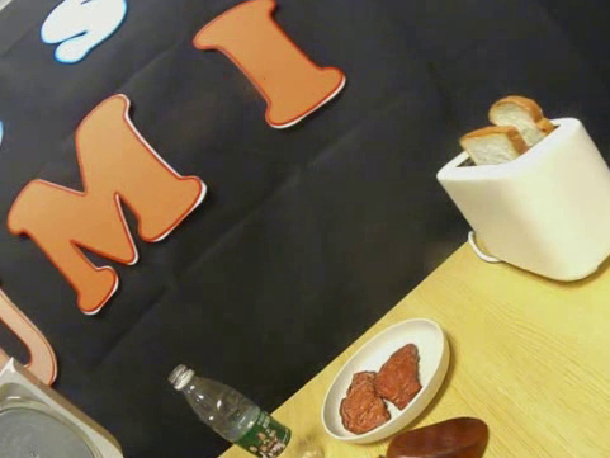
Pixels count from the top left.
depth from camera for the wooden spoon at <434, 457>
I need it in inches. 3.3
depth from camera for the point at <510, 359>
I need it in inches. 13.3
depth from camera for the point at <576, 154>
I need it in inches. 11.8
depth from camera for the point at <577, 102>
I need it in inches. 26.4
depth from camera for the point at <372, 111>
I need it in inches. 27.7
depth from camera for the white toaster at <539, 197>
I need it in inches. 12.3
